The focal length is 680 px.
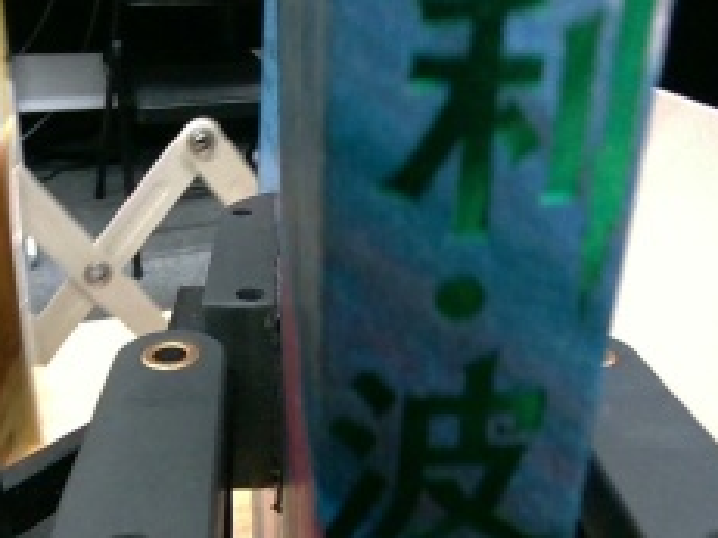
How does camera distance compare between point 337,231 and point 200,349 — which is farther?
point 200,349

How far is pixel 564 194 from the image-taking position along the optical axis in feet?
0.149

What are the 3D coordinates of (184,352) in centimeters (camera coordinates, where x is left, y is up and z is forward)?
(2.1, -1.0, 7.8)

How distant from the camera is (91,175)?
192.7cm

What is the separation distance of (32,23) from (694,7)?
1.506m

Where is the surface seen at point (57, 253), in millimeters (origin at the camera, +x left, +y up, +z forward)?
(103, 5, 220)

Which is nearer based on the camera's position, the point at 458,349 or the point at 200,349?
the point at 458,349

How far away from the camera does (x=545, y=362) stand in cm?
5.1

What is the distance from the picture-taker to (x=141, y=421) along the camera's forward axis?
0.210 ft

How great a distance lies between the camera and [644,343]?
274 mm

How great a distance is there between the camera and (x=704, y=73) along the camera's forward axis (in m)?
1.258

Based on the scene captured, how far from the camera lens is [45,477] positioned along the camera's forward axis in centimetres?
7.0

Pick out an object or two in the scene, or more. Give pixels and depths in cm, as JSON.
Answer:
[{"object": "upright book", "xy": [461, 284], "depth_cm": 4.7}]

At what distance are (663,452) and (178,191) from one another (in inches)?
7.46

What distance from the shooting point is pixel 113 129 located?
163.8cm

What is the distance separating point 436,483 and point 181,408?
1.07 inches

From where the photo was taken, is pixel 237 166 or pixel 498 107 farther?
pixel 237 166

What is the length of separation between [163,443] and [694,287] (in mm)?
236
